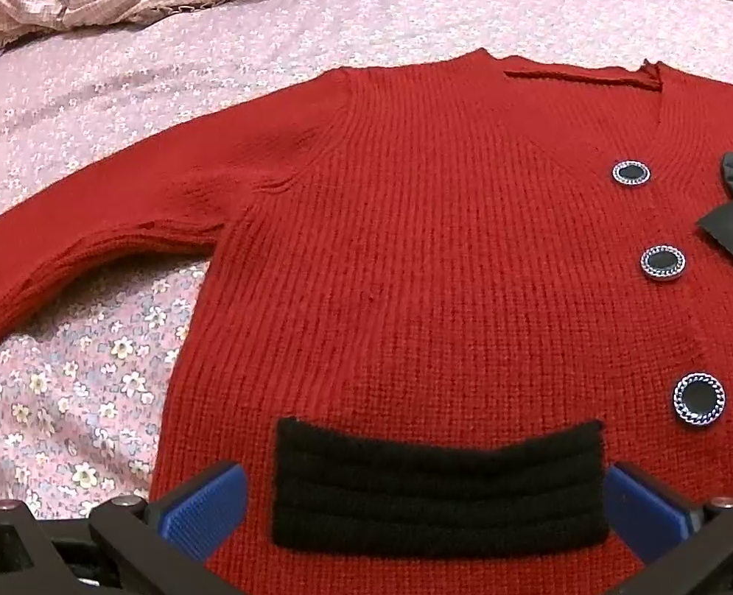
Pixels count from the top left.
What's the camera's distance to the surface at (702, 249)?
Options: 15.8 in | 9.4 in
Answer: 9.4 in
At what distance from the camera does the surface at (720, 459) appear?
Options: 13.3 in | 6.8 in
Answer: 6.8 in
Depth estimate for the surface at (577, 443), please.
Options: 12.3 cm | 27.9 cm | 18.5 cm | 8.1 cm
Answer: 18.5 cm
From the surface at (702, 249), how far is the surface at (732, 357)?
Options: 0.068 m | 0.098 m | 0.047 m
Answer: 0.068 m
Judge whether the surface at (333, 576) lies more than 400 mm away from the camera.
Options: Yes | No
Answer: No
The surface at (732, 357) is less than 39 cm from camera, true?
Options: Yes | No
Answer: Yes
